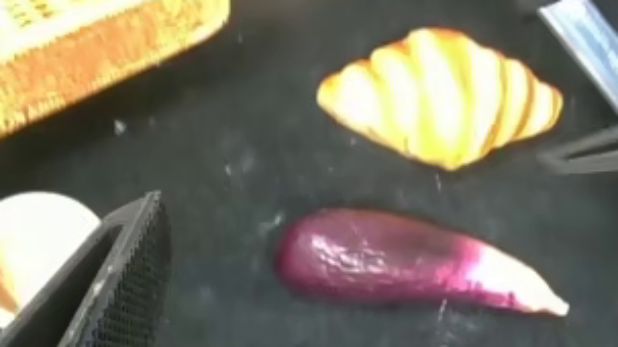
the eggplant at (357, 254), width
Use cm. Tell me briefly. The eggplant at (357, 254): about 4 centimeters.
What's the spatial distance between the eggplant at (357, 254) and the cup at (31, 229) (cm)? Tell me briefly. roughly 14 centimeters
Give me the range from the camera to the cup at (31, 229). Use cm. Tell me briefly. That's 27 centimeters.
